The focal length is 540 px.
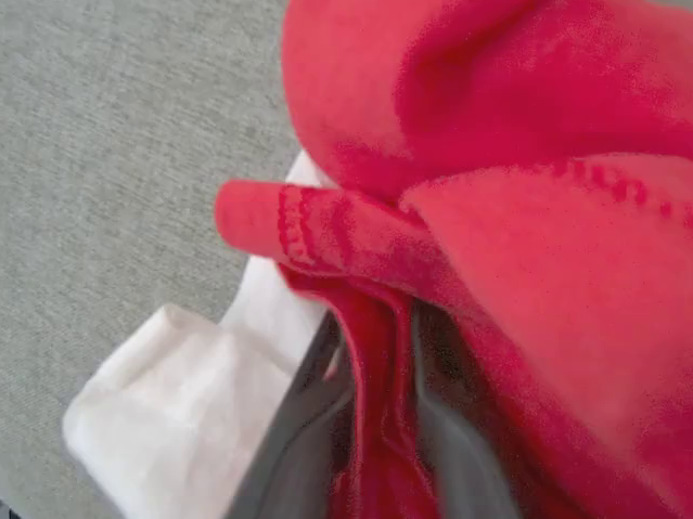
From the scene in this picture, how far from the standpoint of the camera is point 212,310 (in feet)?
0.400

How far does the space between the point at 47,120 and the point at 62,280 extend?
1.58 inches

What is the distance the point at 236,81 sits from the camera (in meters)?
0.114

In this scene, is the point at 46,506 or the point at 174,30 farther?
the point at 46,506

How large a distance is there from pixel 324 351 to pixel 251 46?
6.6 cm

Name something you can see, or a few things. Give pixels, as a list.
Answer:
- garment [671, 288]

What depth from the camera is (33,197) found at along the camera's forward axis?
142 mm

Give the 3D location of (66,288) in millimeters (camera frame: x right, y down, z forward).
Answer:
(-71, 7, 141)

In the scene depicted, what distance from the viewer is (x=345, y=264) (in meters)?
0.084

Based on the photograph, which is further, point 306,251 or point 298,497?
point 306,251

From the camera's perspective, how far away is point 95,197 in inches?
5.22

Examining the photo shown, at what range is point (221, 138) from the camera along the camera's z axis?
11.6 centimetres

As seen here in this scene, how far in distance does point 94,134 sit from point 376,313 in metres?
0.086

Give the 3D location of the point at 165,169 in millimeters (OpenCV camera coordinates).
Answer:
(-40, -20, 123)

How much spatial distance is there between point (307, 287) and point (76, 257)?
0.076 metres

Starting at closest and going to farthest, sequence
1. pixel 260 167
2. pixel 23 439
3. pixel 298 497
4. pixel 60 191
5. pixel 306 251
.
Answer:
1. pixel 298 497
2. pixel 306 251
3. pixel 260 167
4. pixel 60 191
5. pixel 23 439

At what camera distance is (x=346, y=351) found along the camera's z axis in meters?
0.087

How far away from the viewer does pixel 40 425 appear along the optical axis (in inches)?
6.04
